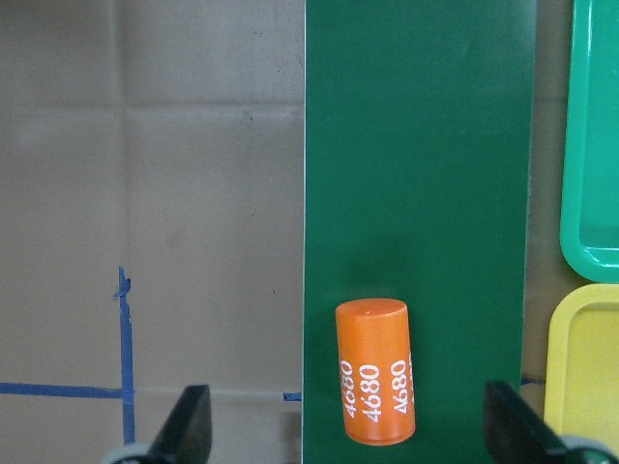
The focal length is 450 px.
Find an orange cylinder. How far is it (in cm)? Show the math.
Position in the image: (372, 324)
Opposite edges: (370, 299), (381, 445)
Apparent span = √((381 - 370)² + (445 - 299)²) = 146 px
True span ≈ 8.8 cm
Distance = focal length · true span / apparent span = 450 · 8.8 / 146 = 27.1 cm
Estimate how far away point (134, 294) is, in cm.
38.9
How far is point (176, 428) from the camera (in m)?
0.117
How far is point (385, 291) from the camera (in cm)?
30.2
